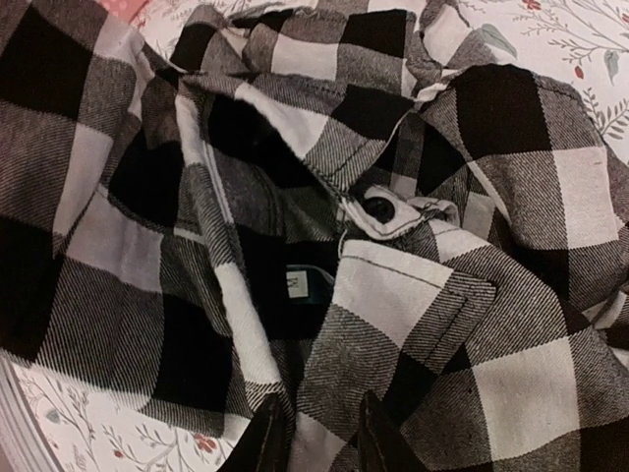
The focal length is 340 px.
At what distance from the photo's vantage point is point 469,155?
0.427 ft

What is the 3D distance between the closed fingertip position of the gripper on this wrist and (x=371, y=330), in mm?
29

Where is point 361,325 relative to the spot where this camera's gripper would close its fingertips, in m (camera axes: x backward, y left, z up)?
(-0.009, -0.013, 0.023)

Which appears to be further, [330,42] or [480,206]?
[330,42]

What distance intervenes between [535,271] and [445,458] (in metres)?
0.081

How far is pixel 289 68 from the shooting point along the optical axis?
191 millimetres

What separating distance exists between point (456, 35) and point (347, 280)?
0.148 metres

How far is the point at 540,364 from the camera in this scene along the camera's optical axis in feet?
0.275

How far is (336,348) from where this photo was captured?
0.099 metres

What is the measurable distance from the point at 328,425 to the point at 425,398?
0.034m

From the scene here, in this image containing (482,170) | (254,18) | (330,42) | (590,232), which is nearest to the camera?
(590,232)

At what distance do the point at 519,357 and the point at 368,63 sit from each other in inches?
6.75

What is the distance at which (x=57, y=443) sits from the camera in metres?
0.203

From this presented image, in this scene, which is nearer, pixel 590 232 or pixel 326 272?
pixel 590 232

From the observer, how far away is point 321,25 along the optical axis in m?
0.193

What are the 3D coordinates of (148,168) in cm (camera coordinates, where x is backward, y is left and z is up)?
(-12.1, 6.7, 2.6)

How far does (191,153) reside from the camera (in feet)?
0.405

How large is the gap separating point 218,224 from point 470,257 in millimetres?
87

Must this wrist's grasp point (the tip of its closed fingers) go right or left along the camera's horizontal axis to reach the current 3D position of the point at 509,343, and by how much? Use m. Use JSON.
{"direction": "right", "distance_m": 0.060}

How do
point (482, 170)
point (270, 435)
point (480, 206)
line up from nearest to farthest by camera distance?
point (270, 435), point (482, 170), point (480, 206)

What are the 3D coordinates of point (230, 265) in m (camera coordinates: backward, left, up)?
(-0.107, 0.028, -0.010)

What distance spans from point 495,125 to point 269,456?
13.0cm

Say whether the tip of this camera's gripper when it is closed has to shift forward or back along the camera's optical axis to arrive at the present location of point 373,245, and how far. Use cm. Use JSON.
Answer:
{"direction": "forward", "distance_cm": 1.9}

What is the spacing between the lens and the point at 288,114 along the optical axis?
11.9 cm

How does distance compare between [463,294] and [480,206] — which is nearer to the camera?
[463,294]

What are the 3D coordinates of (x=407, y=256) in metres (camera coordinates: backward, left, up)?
(-0.108, -0.030, -0.007)

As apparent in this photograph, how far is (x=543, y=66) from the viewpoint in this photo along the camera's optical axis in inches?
6.02
